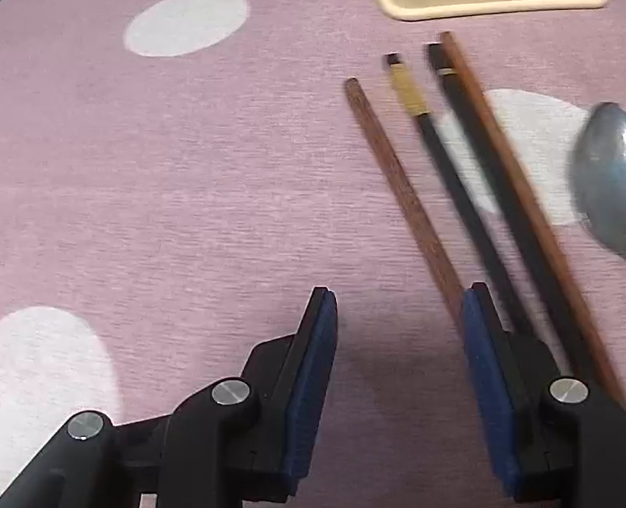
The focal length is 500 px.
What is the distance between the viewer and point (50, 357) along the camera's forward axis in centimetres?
14.1

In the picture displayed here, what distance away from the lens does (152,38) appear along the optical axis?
23.3 cm

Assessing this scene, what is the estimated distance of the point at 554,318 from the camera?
12.7 cm

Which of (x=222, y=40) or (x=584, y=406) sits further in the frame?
(x=222, y=40)

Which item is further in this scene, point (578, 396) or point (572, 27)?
point (572, 27)

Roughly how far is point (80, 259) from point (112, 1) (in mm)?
197

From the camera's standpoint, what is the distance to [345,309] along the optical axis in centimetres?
14.1

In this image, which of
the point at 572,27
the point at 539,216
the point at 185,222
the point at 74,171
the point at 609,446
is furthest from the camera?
the point at 572,27

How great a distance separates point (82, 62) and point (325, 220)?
0.171 meters

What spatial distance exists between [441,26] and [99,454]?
221 mm

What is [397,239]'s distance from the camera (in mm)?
151

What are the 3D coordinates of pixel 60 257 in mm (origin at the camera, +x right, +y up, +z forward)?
(-91, -4, 162)

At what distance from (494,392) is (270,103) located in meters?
0.149

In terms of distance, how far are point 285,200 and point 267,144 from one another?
28 millimetres

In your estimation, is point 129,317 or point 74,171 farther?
point 74,171

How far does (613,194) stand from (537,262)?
3.4cm

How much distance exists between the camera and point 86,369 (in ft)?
0.453

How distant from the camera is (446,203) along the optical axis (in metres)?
0.156

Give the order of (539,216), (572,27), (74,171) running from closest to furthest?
(539,216)
(74,171)
(572,27)

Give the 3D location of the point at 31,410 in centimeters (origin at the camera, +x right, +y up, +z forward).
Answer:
(-8.9, -5.1, 13.2)

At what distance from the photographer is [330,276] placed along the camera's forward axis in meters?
0.147

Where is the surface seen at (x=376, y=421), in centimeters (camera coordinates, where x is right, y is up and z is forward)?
(1.5, -4.4, 12.2)

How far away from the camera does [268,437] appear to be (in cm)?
7.4
